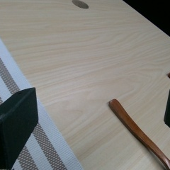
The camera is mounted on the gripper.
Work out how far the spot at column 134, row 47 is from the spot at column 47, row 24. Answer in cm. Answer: 20.5cm.
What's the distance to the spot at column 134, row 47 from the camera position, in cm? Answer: 37.0cm.
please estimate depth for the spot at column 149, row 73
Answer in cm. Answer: 31.6cm.
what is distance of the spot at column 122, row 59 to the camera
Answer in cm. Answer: 31.5cm.
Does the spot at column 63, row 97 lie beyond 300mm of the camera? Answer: No.
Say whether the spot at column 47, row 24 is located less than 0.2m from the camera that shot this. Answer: No.
